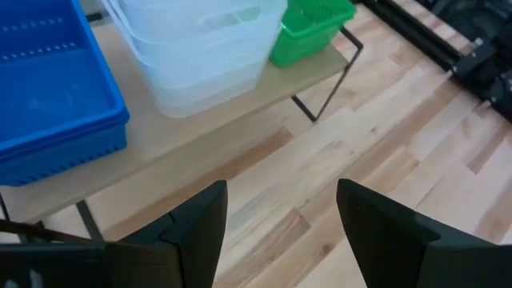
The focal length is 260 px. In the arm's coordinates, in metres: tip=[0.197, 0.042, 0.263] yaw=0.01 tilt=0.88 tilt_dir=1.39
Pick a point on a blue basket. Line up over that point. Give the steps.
Blue basket: at (56, 96)
Going straight down, the gripper lands at: (222, 259)
Error right in the picture ≈ -0.177 m
Error up in the picture ≈ 0.122 m
Picture right, in the arm's axes = (cos(yaw), sin(yaw)) = (cos(0.01), sin(0.01)) = (1.000, 0.010)
Picture up, in the arm's axes = (-sin(yaw), cos(yaw)) = (-0.010, 1.000)
Move = error right · picture right + error up · picture up = -0.177 · (1.000, 0.010) + 0.122 · (-0.010, 1.000) = (-0.178, 0.120) m
Target = tip + move = (0.197, 0.042) + (-0.178, 0.120) = (0.019, 0.162) m
Length of the move = √((-0.178)² + 0.120²) = 0.215 m
Lined up to begin with (within 0.02 m)? 0.215 ≥ 0.02, so no
